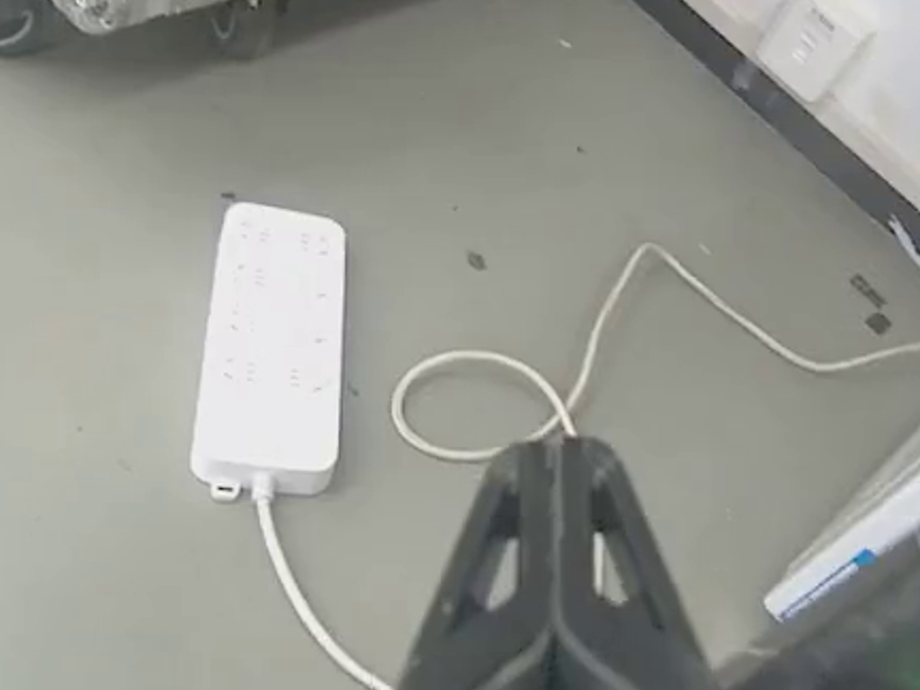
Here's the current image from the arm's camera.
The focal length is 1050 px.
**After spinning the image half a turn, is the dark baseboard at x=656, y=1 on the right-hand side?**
no

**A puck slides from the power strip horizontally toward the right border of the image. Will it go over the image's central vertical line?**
yes

